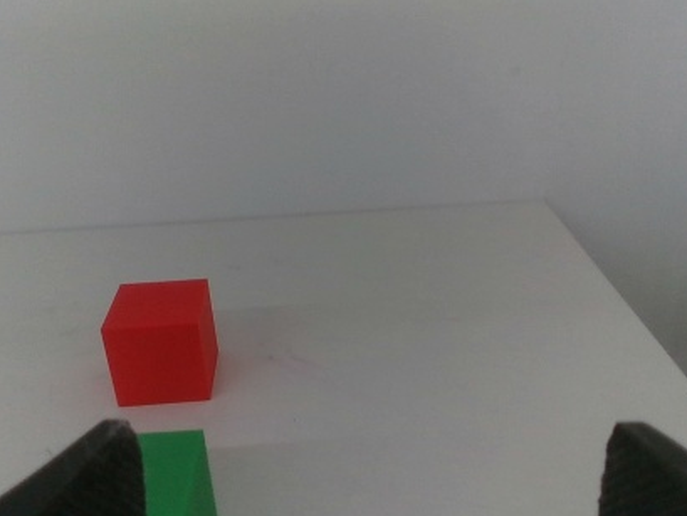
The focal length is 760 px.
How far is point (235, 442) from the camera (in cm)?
39.5
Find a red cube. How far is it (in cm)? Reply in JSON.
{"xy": [160, 345], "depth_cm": 40.7}
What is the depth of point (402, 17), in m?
0.590
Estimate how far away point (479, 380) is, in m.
0.438
